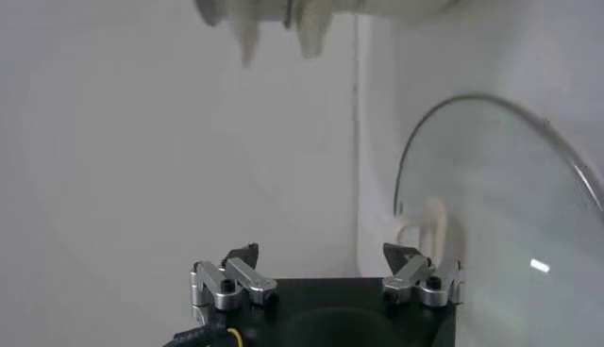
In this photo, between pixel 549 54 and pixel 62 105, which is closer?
pixel 549 54

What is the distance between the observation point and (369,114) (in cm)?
52.5

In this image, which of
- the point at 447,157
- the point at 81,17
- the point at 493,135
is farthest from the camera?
the point at 81,17

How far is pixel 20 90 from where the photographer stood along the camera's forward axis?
1.715 feet

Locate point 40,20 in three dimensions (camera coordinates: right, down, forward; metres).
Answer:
(-0.432, -0.255, 0.502)

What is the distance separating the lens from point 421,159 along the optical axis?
0.35m

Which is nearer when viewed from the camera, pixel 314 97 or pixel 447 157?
pixel 447 157

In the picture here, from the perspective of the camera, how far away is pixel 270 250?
644mm

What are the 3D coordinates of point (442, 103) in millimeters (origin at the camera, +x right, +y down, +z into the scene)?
(134, -72, 303)

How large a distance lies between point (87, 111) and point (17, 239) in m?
0.29

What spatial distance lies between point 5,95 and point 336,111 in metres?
0.57

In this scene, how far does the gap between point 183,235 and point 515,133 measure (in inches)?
22.72

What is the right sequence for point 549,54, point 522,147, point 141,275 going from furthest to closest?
point 141,275
point 522,147
point 549,54

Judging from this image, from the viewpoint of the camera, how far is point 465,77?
26.4cm

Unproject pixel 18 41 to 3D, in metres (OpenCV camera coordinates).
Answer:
(-0.471, -0.221, 0.506)

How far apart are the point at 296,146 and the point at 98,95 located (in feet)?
1.19

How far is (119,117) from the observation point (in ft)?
1.81

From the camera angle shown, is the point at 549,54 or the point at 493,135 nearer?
the point at 549,54

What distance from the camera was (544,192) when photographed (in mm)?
195

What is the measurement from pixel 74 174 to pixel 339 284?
0.60 metres

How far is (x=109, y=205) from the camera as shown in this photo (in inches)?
23.06

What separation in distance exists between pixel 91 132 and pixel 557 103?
651 millimetres

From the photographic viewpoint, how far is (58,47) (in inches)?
20.24
